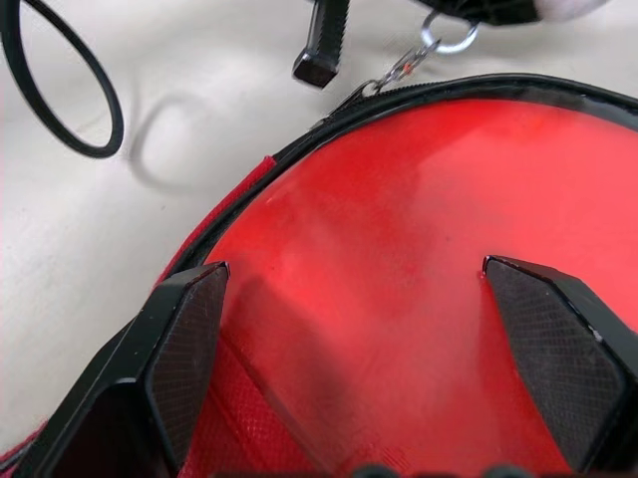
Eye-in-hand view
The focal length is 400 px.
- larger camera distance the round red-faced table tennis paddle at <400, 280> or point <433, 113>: point <433, 113>
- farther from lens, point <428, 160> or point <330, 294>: point <428, 160>
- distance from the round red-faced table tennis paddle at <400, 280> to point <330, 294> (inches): 0.8
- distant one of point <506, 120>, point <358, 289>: point <506, 120>
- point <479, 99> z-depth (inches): 5.7
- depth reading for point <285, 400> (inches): 3.6
